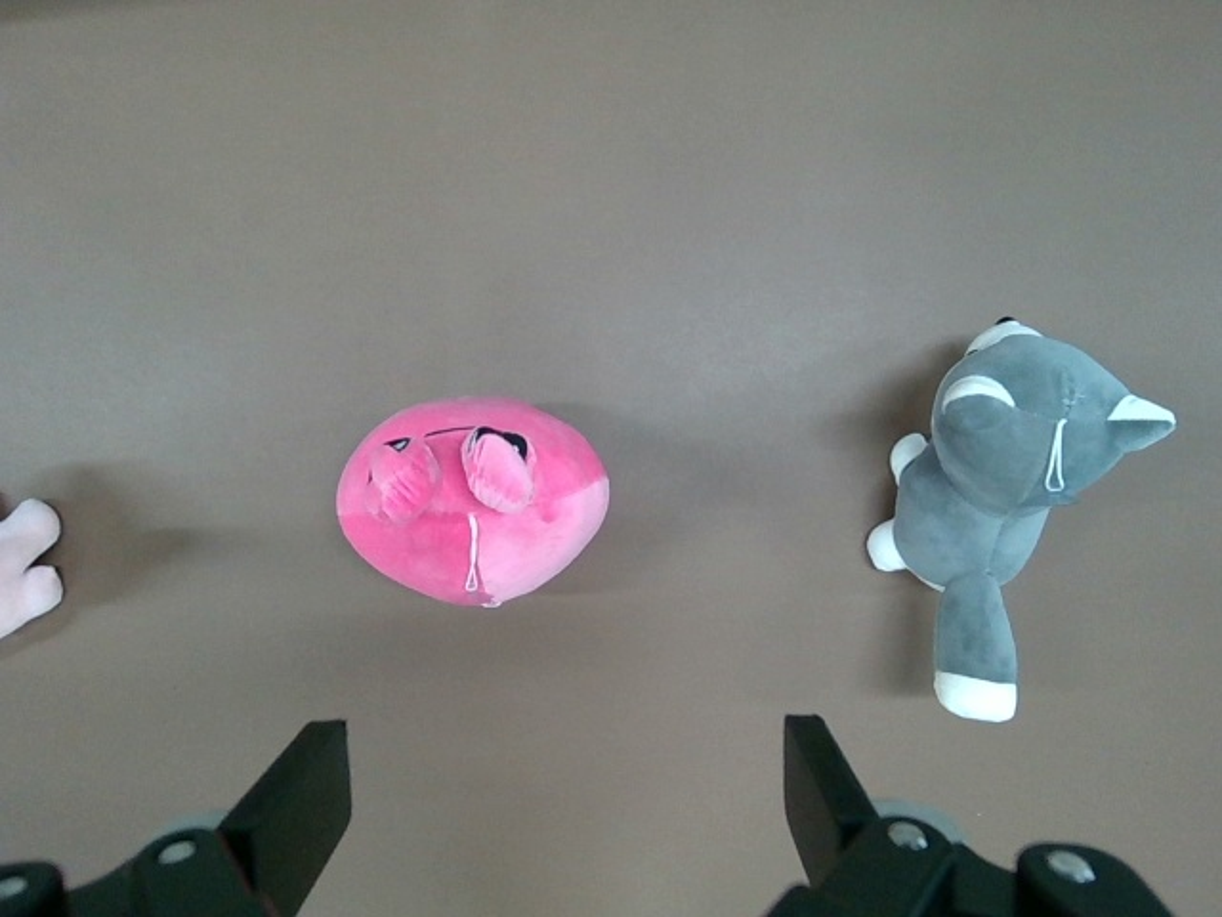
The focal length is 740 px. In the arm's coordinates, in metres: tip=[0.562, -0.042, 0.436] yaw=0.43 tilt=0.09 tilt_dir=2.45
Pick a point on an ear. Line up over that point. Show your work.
Ear: at (1138, 421)
Going straight down, the gripper lands at: (618, 513)
Gap right in the image ≈ 0.320 m
Gap up in the image ≈ 0.068 m
Image right, in the arm's axes = (cos(yaw), sin(yaw)) = (cos(0.43), sin(0.43)) = (0.909, 0.417)
Image up, in the arm's axes = (-sin(yaw), cos(yaw)) = (-0.417, 0.909)
Move = gap right × image right + gap up × image up = 0.320 × (0.909, 0.417) + 0.068 × (-0.417, 0.909) = (0.263, 0.195) m
Target = tip + move = (0.562, -0.042) + (0.263, 0.195) = (0.825, 0.153) m
Length of the move = √(0.263² + 0.195²) = 0.327 m
Lined up to begin with (within 0.02 m)? 0.327 ≥ 0.02, so no
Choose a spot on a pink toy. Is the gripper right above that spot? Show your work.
Pink toy: at (468, 497)
Going straight down, the gripper lands at: (618, 513)
Gap right in the image ≈ -0.088 m
Gap up in the image ≈ 0.027 m
Image right, in the arm's axes = (cos(yaw), sin(yaw)) = (cos(0.43), sin(0.43)) = (0.909, 0.417)
Image up, in the arm's axes = (-sin(yaw), cos(yaw)) = (-0.417, 0.909)
Move = gap right × image right + gap up × image up = -0.088 × (0.909, 0.417) + 0.027 × (-0.417, 0.909) = (-0.091, -0.012) m
Target = tip + move = (0.562, -0.042) + (-0.091, -0.012) = (0.471, -0.054) m
Length of the move = √((-0.091)² + (-0.012)²) = 0.092 m
Lined up (within 0.02 m)? 0.092 ≥ 0.02, so no
